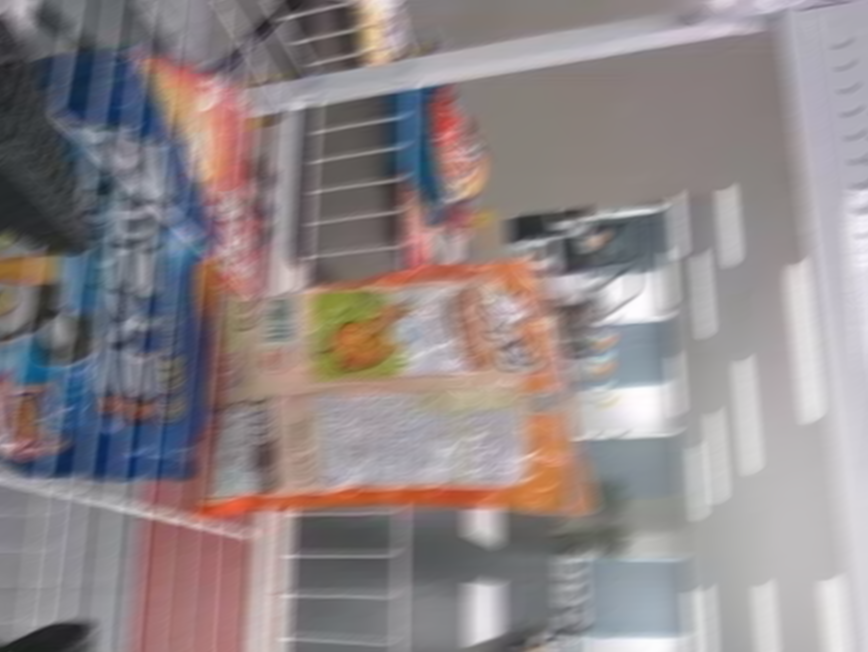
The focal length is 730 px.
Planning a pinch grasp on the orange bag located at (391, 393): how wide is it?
Around 14.3 centimeters, I'd say.
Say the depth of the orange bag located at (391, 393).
About 40.3 centimeters from the camera.
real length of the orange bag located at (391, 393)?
I make the orange bag located at (391, 393) about 20.4 centimeters.
